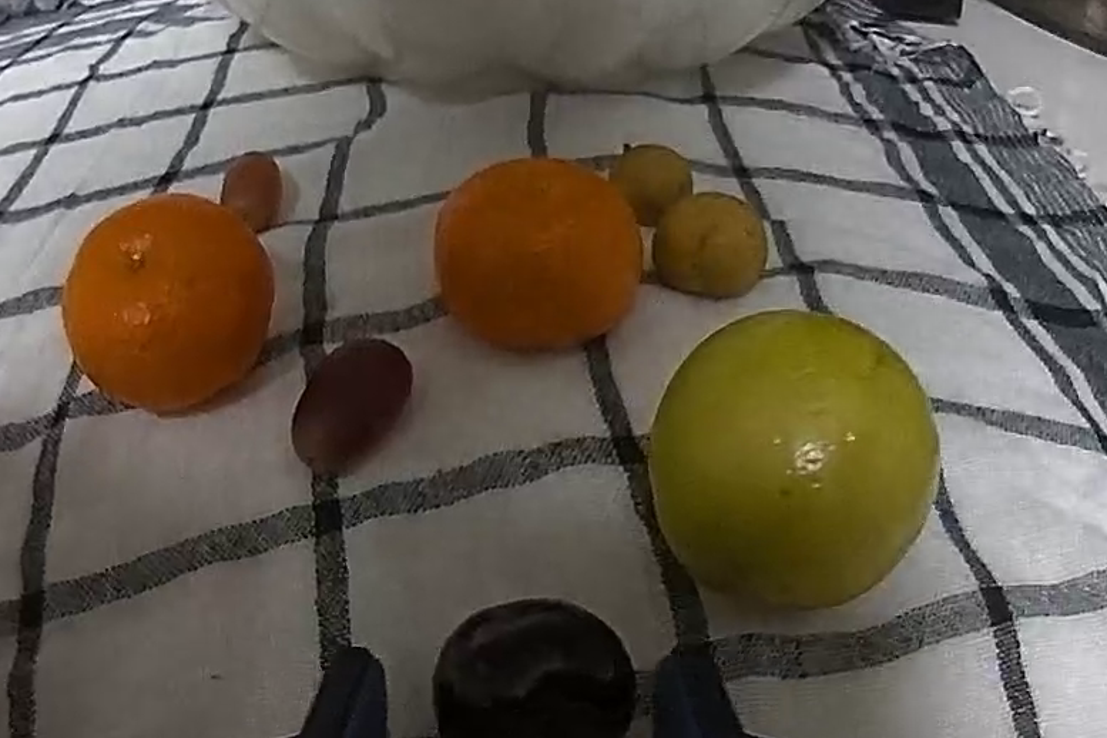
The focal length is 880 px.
**Question:** Suppose the reddish grape at <352, 398> gets carried past the green citrus at <792, 456> to its far side. Would it go left or right across the image?
**Answer:** right

**Question:** If the reddish grape at <352, 398> and the green citrus at <792, 456> were packed into a tray keeping their left-to-right order from the photo, which end would the reddish grape at <352, 398> go in, left or right?
**Answer:** left

